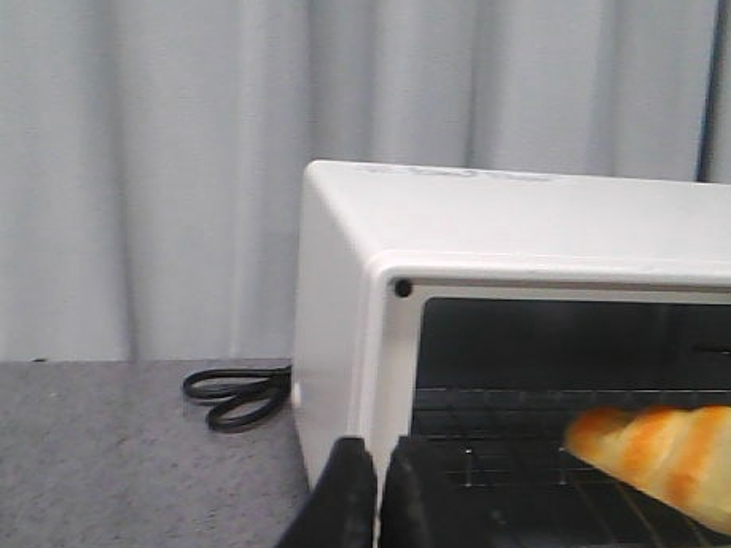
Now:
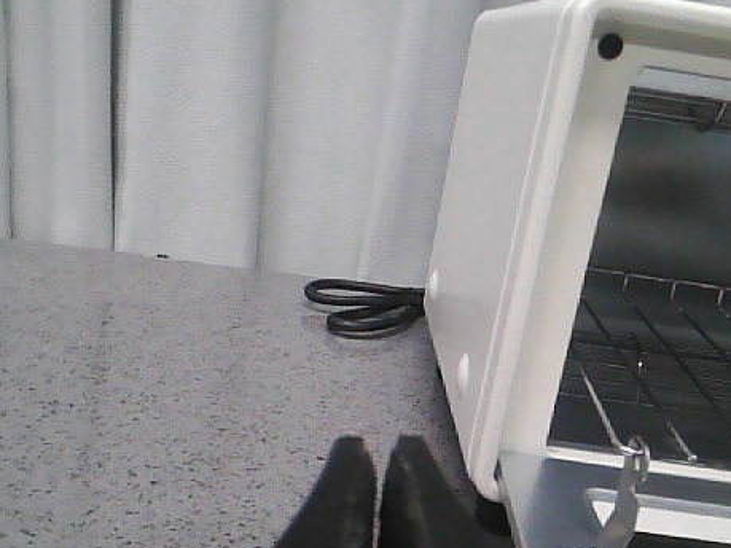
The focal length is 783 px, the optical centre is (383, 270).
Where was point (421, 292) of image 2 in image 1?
[288, 374]
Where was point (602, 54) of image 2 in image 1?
[398, 295]
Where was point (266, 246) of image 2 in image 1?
[140, 334]
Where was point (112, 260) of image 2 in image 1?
out of view
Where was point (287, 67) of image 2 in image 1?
[140, 175]
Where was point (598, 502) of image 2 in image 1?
out of view
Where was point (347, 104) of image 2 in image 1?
[202, 202]
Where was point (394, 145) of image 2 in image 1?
[249, 236]
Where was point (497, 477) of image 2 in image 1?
out of view
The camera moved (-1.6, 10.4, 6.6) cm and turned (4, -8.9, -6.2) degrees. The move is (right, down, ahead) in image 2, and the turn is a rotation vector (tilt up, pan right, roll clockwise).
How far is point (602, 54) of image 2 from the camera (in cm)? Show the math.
Same point in image 1: (398, 295)
Lens distortion: small
Without the rotation = (398, 295) rotated by (-4, 8.9, 6.2) degrees = (515, 359)
Parallax in y = 359 - 54 = 305 px
Pixels from centre = 359 - 270 = 89 px
Depth = (focal length * move down - pixels from centre * move ahead) / parallax = (783 * 10.4 - 89 * 6.6) / 305 = (8143.2 - 587.4) / 305 = 7555.8 / 305 = 24.8 cm
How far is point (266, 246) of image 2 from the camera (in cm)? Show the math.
Same point in image 1: (140, 334)
Lens distortion: small
Without the rotation = (140, 334) rotated by (-4, 8.9, 6.2) degrees = (259, 367)
Parallax in y = 367 - 246 = 121 px
Pixels from centre = 367 - 270 = 97 px
Depth = (focal length * move down - pixels from centre * move ahead) / parallax = (783 * 10.4 - 97 * 6.6) / 121 = (8143.2 - 640.2) / 121 = 7503 / 121 = 62.0 cm
